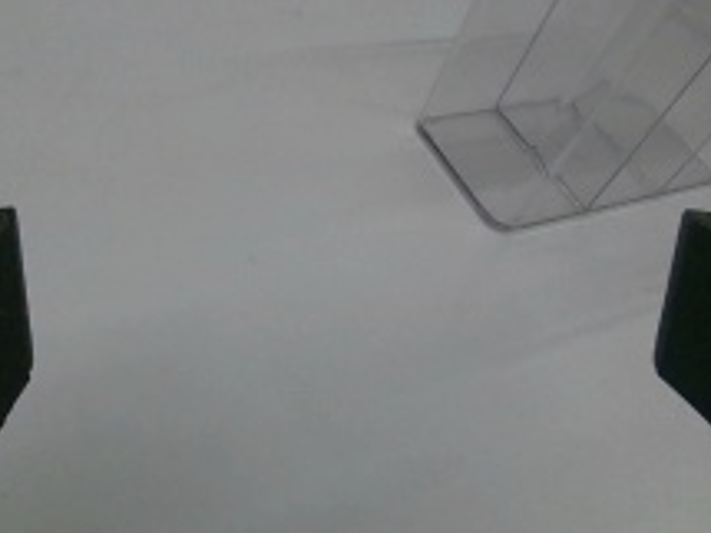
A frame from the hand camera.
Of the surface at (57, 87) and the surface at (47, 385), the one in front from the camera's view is the surface at (47, 385).
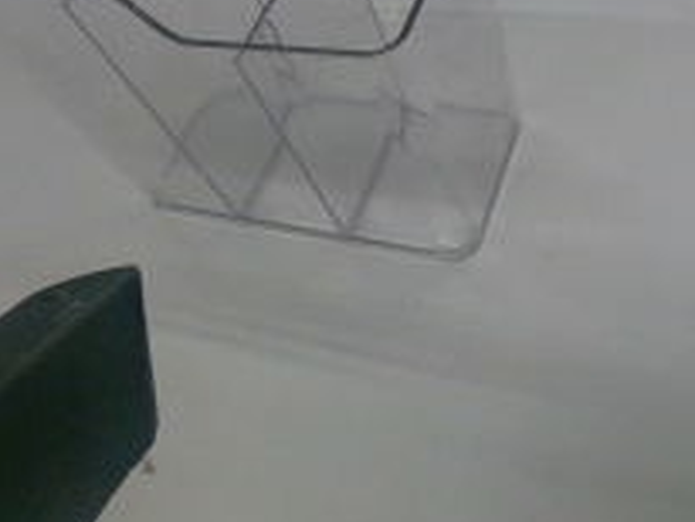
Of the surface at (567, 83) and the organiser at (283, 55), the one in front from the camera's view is the organiser at (283, 55).
